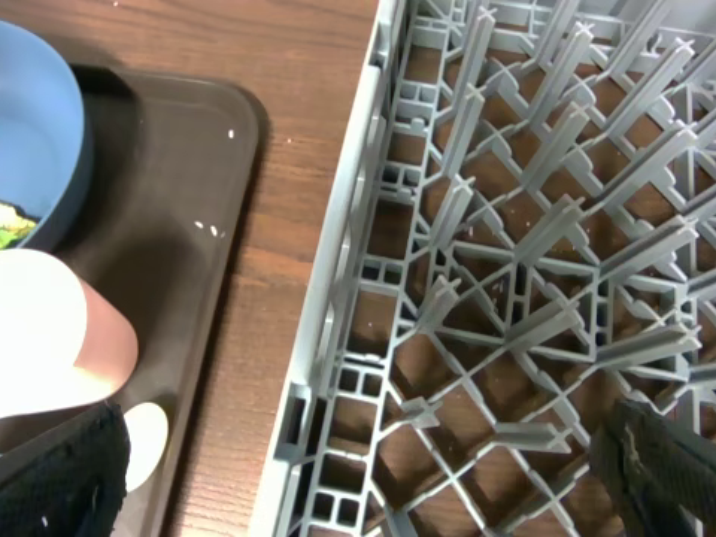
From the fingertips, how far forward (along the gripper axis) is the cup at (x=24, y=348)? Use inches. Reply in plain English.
Projected onto the approach axis, the distance from the fingertips to the cup at (x=24, y=348) comes to 4.0 inches.

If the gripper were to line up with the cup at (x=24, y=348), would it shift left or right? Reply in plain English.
To center on the cup at (x=24, y=348), the arm must translate left.

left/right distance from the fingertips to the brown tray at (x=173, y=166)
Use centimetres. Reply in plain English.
The left-right offset of the brown tray at (x=173, y=166) with respect to the end effector is 12.9 centimetres left.

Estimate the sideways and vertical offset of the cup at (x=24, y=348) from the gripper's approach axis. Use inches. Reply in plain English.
The in-plane displacement from the gripper axis to the cup at (x=24, y=348) amounts to 5.7 inches left and 1.9 inches down.

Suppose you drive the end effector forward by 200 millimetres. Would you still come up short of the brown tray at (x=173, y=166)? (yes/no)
yes

